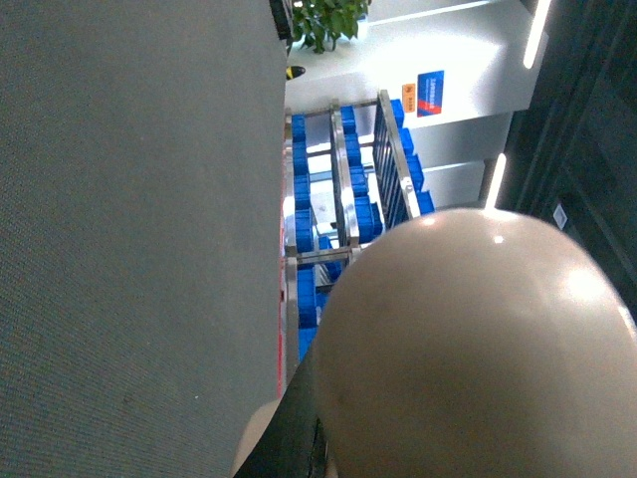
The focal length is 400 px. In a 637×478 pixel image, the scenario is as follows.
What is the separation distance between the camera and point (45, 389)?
0.20 metres

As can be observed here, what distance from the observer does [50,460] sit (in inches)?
7.96

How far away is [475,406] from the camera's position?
0.200 feet

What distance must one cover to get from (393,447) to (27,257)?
0.22m

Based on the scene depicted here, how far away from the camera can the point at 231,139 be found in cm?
60.7

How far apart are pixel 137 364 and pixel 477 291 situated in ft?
0.93

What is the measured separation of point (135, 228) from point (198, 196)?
0.14 meters

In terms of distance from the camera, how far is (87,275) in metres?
0.25

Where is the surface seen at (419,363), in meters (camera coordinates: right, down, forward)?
(0.015, 0.019, 0.065)

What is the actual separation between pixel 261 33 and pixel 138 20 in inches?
25.84

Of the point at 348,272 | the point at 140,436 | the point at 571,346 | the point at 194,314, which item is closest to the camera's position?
the point at 571,346

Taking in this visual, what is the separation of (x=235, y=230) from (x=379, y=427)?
51.3 centimetres

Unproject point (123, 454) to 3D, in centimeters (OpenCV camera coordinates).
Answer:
(-13.3, 13.5, 25.8)

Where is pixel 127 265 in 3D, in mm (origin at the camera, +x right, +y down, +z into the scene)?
(-146, 13, 290)

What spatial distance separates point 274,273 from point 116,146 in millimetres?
472

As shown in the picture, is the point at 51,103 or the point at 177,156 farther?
the point at 177,156

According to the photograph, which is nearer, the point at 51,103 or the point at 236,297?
the point at 51,103

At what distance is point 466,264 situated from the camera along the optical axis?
2.71 inches

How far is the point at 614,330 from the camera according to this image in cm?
6.4

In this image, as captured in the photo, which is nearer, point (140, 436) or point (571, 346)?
point (571, 346)

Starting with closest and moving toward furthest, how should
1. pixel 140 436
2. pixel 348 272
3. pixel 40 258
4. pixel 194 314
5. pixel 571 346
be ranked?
1. pixel 571 346
2. pixel 348 272
3. pixel 40 258
4. pixel 140 436
5. pixel 194 314

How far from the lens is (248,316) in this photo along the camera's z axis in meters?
0.56

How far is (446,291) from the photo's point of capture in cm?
6.7
